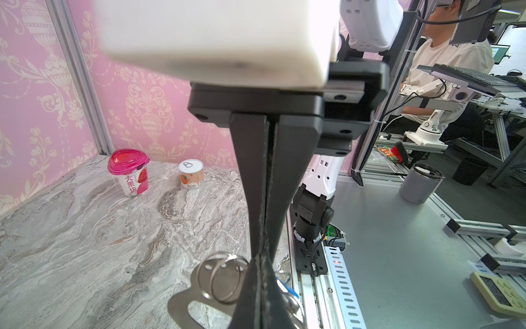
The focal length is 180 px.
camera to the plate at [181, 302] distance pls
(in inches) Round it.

About 4 inches

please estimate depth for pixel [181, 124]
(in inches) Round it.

About 28 inches

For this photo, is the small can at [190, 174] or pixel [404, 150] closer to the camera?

The small can at [190, 174]

